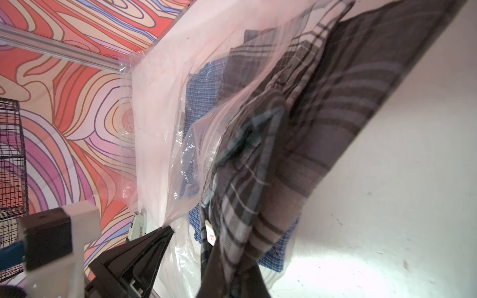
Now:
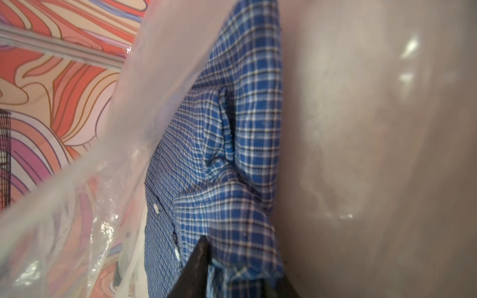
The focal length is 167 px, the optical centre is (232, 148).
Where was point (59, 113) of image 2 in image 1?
[59, 109]
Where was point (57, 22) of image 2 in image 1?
[63, 28]
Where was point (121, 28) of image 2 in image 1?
[125, 37]
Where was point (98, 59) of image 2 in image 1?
[94, 61]
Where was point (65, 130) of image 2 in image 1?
[66, 126]
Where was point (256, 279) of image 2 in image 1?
moved
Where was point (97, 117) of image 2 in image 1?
[95, 114]
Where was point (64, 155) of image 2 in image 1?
[67, 149]
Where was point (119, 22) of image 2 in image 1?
[126, 33]
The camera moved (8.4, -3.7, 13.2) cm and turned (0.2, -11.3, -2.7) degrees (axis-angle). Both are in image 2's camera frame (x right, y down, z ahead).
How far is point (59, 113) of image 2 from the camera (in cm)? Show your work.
In image 1: (59, 109)
Lens distortion: small
Corrected for the turn = (59, 109) rotated by (-0.2, 11.3, 2.7) degrees = (118, 109)
Shift in x = 118 - 59 = 59 px
Pixels from centre = 118 - 232 = -114 px
Depth = (focal length × move right - pixels from centre × move ahead) / shift = (167 × 8.4 - (-114) × 13.2) / 59 = (1402.8 - (-1504.8)) / 59 = 2907.6 / 59 = 49.3 cm
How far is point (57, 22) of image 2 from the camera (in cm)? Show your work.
In image 1: (63, 28)
Lens distortion: small, but non-square pixels can throw off triangulation
Estimated depth ≈ 41.9 cm
